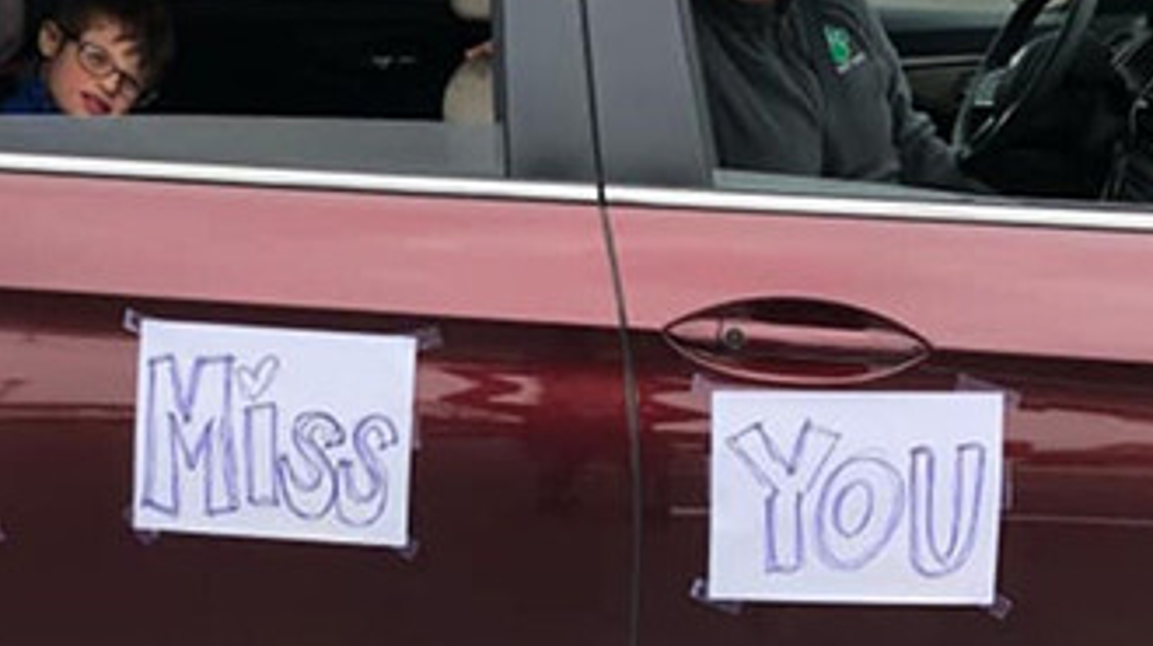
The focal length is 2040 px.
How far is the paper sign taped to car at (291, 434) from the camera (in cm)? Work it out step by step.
Edges: (132, 434), (413, 434)
True size ≈ 29.1 cm
Size in the image = 413 - 132 = 281 px
Depth = focal length * true size / size in the image = 2040 * 29.1 / 281 = 211.3 cm
